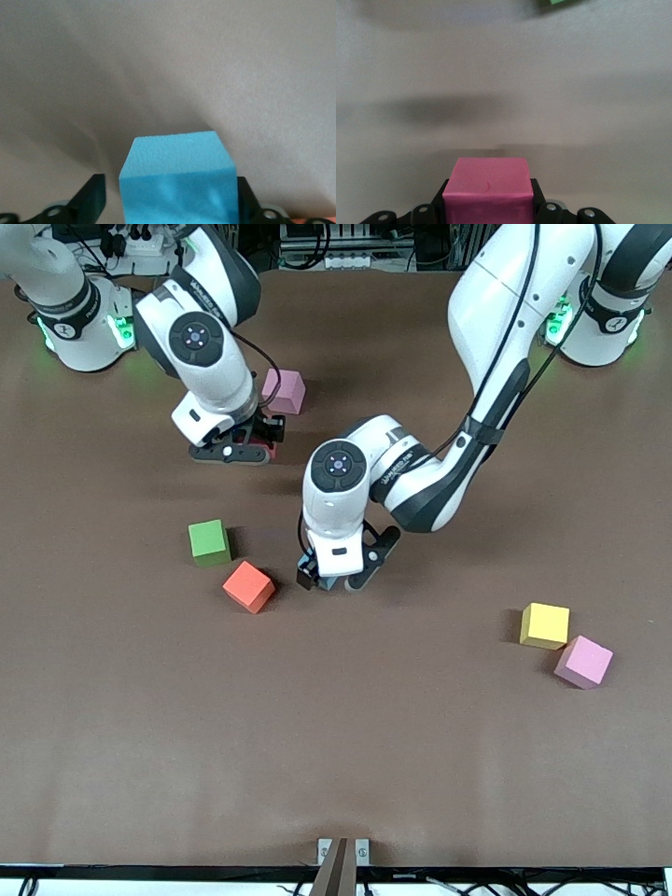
How far is it from the fingertips to the light blue block at [177, 195]?
48 mm
